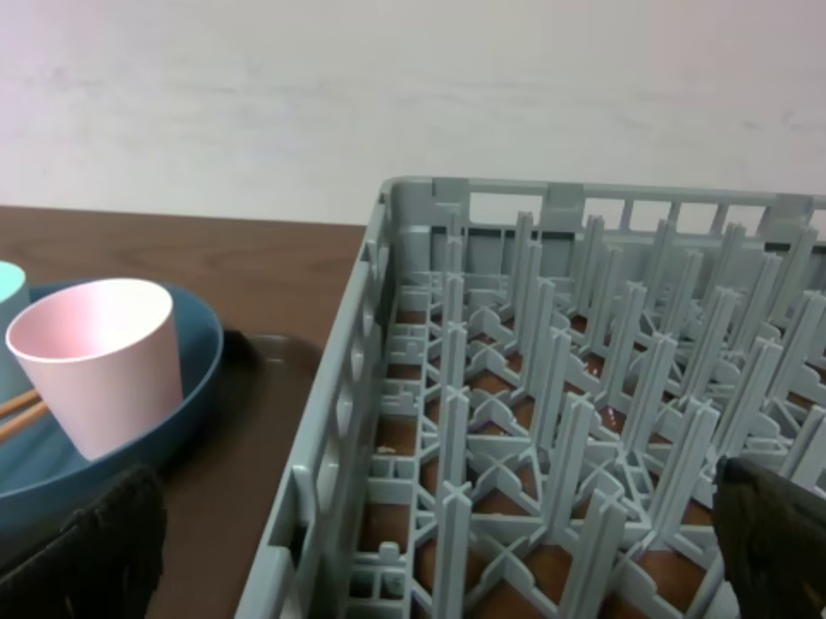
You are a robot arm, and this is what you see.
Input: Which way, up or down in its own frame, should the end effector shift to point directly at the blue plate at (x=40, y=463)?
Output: Down
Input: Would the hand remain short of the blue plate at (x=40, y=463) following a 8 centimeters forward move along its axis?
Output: Yes
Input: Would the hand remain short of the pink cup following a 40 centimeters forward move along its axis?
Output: No
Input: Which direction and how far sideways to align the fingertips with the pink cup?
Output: Left 14.6 centimeters
